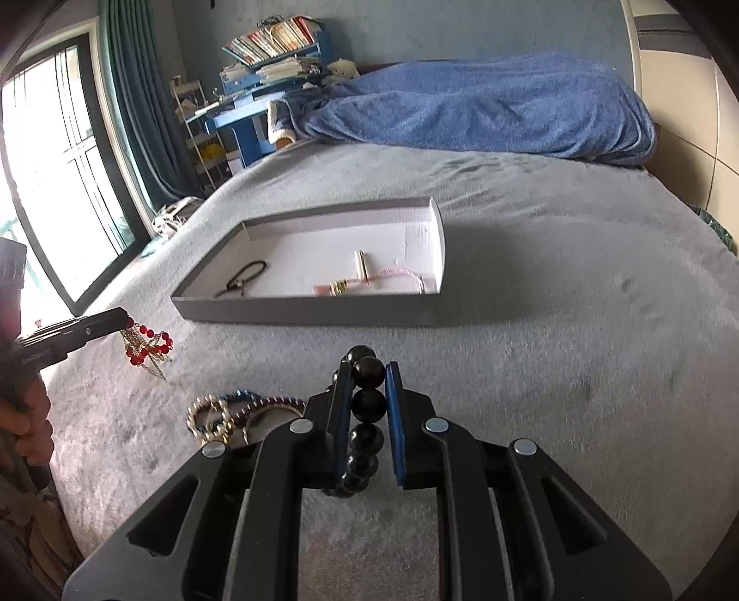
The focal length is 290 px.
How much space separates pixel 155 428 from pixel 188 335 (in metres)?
0.12

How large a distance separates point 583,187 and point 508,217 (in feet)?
0.93

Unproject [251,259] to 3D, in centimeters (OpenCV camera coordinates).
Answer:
(-16.0, -6.1, 37.4)

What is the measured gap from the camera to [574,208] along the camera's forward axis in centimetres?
36.2

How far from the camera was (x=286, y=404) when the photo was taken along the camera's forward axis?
0.19 meters

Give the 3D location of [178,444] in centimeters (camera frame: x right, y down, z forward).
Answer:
(-15.4, 11.6, 17.5)

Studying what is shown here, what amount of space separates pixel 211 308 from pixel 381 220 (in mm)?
241

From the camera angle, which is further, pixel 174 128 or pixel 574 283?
pixel 174 128

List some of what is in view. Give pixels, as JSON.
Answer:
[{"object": "window", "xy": [56, 185]}, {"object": "dark bead bracelet", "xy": [368, 370]}]

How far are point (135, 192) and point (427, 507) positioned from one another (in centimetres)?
226.2

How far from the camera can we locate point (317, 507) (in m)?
0.14

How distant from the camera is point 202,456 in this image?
0.199ft

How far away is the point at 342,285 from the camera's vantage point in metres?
0.28

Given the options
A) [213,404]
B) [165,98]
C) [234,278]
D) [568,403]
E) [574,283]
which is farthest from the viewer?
[165,98]

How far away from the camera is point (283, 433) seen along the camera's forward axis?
7.4 cm

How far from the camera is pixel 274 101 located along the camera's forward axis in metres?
0.85

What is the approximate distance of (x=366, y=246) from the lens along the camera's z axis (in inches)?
13.46

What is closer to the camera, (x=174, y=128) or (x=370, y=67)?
(x=370, y=67)
